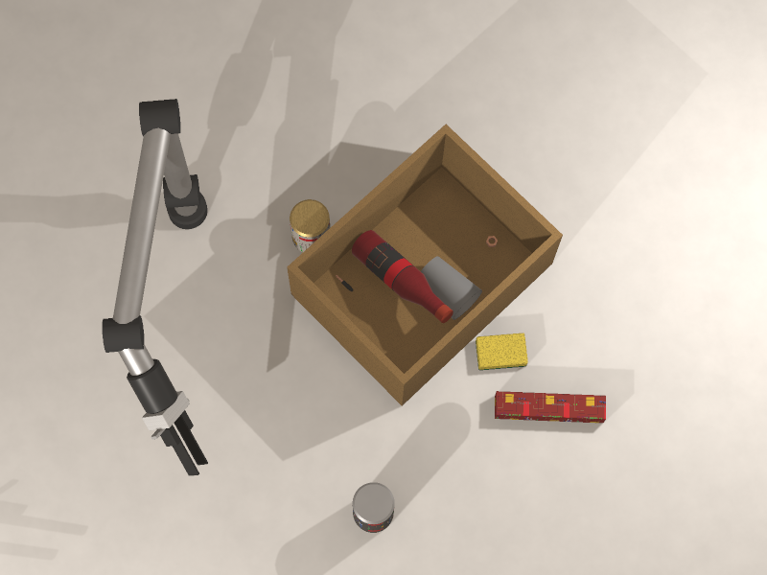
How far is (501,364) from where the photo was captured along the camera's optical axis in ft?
9.620

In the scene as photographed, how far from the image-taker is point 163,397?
267.1 centimetres

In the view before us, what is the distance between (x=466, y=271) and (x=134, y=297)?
0.686 metres

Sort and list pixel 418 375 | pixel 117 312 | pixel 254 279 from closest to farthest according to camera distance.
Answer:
pixel 117 312, pixel 418 375, pixel 254 279

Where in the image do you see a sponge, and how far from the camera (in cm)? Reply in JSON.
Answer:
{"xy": [501, 351], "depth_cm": 293.9}

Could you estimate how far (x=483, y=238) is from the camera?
3029 millimetres

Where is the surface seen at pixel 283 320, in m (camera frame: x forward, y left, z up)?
(2.980, 0.188, -0.062)

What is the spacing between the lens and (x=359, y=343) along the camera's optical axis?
282.2 cm

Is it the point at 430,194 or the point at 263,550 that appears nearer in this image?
the point at 263,550

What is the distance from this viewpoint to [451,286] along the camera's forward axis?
292.5 centimetres

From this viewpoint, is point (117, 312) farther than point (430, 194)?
No

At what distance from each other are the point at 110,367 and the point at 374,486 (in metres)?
0.558

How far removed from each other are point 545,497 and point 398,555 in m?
0.287

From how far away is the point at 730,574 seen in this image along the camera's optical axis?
284.9 cm

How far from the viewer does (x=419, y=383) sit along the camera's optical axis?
289.2 cm

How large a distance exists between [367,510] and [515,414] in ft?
1.104

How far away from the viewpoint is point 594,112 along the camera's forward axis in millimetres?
3111

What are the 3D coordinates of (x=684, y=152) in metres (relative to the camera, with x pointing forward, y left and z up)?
(3.088, -0.586, 0.262)

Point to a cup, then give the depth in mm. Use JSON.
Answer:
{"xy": [451, 287], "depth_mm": 2924}
